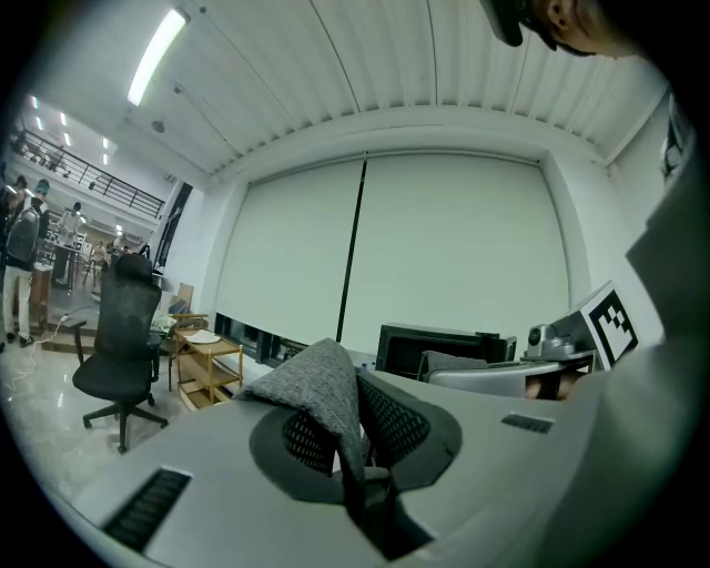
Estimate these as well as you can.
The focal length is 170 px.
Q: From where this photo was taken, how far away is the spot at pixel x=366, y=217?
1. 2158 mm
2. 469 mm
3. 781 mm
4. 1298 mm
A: 4.
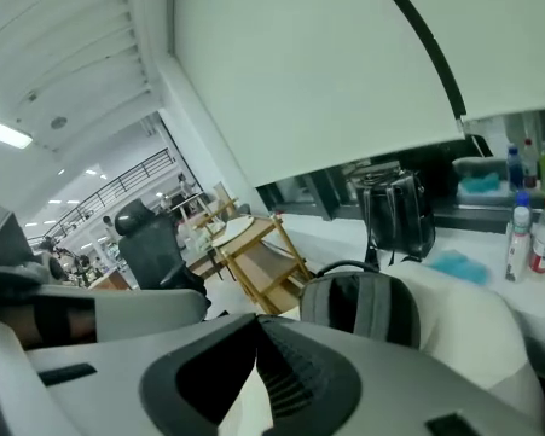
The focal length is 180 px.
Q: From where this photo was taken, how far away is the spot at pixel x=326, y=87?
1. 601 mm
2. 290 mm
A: 1.
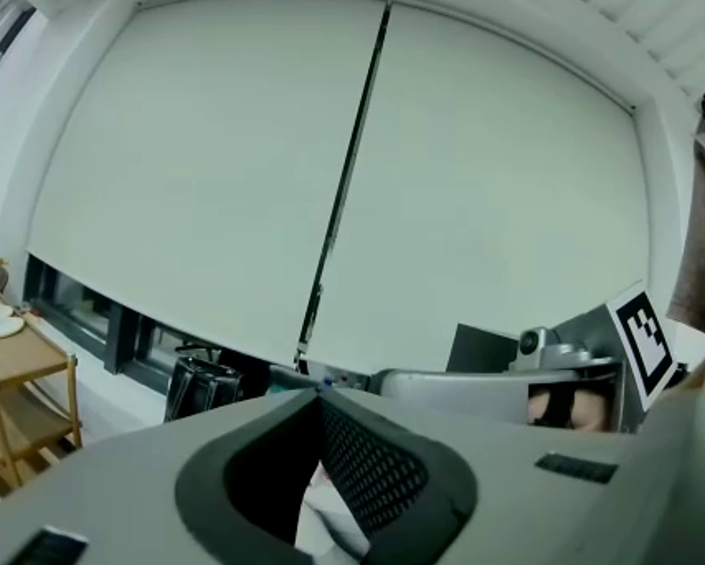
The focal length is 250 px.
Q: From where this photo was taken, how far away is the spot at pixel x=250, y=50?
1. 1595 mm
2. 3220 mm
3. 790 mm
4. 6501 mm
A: 3.
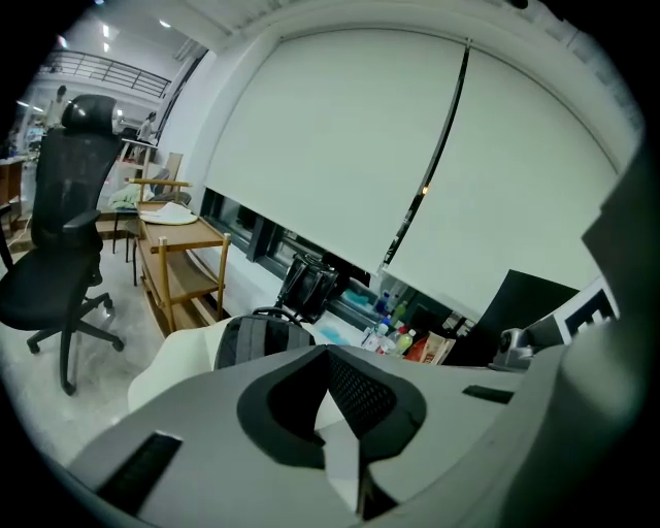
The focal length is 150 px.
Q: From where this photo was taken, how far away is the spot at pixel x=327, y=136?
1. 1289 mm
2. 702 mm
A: 2.
